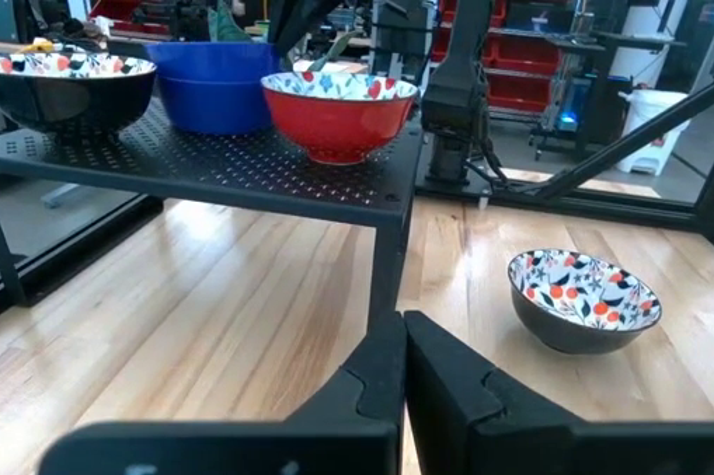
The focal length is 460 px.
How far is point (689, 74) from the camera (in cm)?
355.1
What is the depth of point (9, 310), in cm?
37.7
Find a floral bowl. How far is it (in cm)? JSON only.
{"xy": [75, 95], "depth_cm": 30.0}
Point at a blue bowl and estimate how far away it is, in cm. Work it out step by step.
Position in the image: (212, 107)
Edges: (213, 134), (216, 83)
Span in the image = √((216 - 213)² + (134 - 83)²) = 51 px
Actual span ≈ 4.4 cm
Distance from the camera = focal length × actual span / span in the image = 460 × 4.4 / 51 = 39.7 cm
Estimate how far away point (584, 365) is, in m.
0.376
